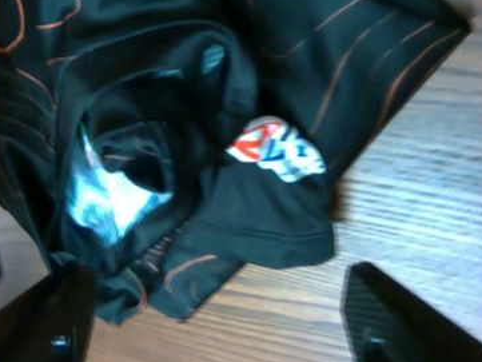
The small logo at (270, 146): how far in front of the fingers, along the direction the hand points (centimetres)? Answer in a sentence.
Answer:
The fingertips would draw level with the small logo at (270, 146) after a forward move of 7 centimetres.
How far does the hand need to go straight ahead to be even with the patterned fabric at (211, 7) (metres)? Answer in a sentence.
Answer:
In the pointing direction, the distance still to close between the jaws and the patterned fabric at (211, 7) is 0.08 metres.
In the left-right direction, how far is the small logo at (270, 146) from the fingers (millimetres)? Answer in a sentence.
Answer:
The sideways correction needed to align the end effector with the small logo at (270, 146) is 19 millimetres to the right.
